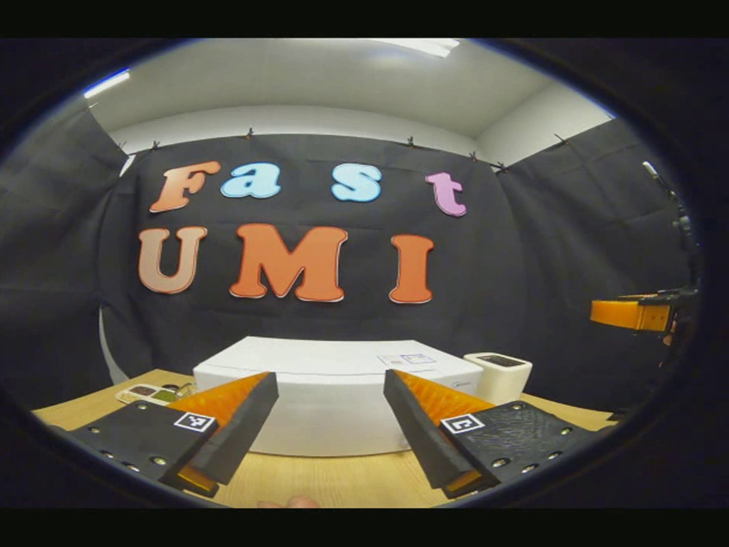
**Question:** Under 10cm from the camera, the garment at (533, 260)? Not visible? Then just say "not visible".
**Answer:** not visible

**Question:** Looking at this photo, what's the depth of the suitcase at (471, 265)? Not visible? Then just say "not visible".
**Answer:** not visible

